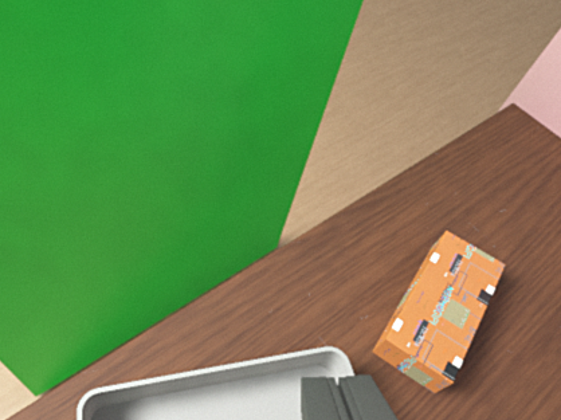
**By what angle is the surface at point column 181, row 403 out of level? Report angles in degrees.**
0

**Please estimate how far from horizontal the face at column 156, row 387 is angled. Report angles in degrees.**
88

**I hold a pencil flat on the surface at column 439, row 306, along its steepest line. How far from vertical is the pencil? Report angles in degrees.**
90

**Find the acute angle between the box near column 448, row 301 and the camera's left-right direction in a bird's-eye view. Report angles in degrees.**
58

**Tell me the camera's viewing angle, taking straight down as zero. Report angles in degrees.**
38

